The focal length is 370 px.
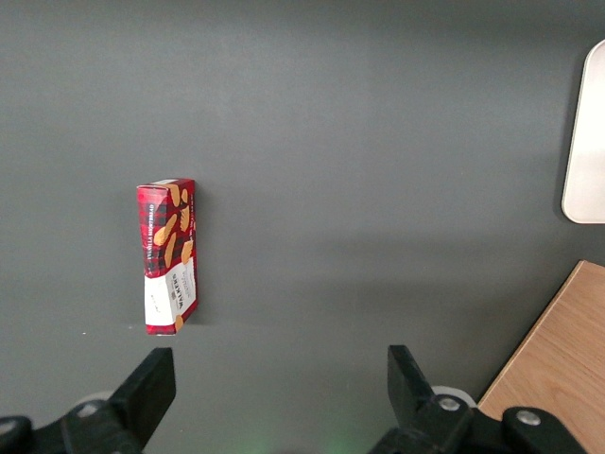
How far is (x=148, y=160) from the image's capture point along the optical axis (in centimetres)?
52.3

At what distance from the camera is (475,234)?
1.838 feet

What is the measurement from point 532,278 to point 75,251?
0.710 metres

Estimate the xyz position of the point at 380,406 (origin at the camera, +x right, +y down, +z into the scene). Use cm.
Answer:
(13.5, 31.2, 65.5)

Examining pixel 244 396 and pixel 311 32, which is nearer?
pixel 311 32

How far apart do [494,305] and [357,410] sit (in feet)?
0.958

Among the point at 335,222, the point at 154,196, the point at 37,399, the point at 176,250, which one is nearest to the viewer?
the point at 154,196

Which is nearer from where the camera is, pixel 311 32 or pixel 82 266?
pixel 311 32

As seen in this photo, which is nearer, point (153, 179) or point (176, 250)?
point (176, 250)

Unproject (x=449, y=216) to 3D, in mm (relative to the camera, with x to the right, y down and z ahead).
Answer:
(218, -24, 552)

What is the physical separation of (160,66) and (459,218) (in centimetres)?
48.1

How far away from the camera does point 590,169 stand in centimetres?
54.0

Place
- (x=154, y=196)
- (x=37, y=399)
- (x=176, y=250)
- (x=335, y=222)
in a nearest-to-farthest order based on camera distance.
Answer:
(x=154, y=196), (x=176, y=250), (x=335, y=222), (x=37, y=399)

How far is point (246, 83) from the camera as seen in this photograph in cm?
50.3

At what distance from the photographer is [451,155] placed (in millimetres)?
532

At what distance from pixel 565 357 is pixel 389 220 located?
0.311 metres

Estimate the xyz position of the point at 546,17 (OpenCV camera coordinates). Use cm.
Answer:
(32.6, -29.0, 49.4)

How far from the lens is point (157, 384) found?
124mm

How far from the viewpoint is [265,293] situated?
1.893 ft

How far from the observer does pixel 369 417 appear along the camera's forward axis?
0.638 meters

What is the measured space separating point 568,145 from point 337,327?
17.41 inches

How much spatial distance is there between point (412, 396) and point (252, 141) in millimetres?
464

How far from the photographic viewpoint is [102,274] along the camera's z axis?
22.00 inches
